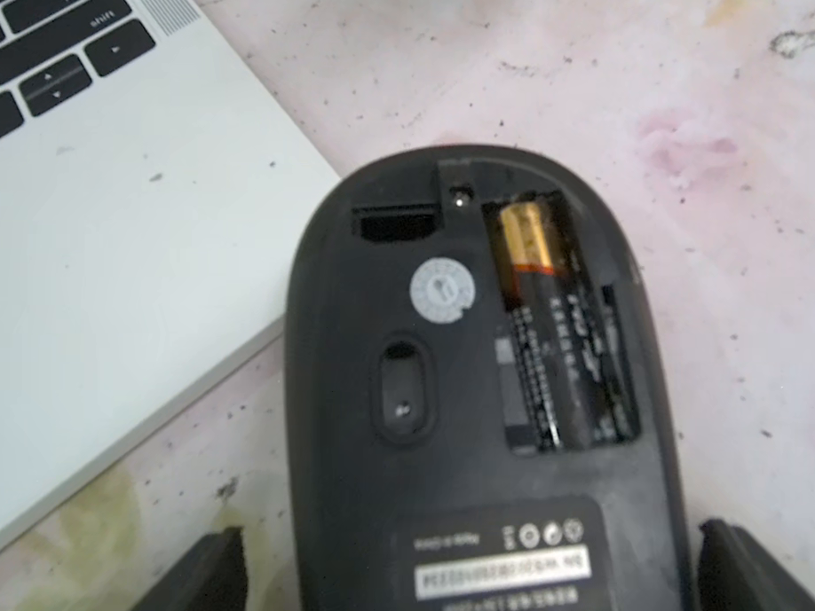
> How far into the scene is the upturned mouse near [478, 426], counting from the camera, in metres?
Maybe 0.089 metres.
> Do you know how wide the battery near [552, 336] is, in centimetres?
Looks like 1.3 centimetres.
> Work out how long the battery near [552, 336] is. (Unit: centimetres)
Around 3.9 centimetres, longest side.
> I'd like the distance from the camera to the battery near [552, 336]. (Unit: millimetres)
Roughly 95 millimetres from the viewpoint.
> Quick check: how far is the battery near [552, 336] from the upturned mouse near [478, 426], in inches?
approx 0.7 inches
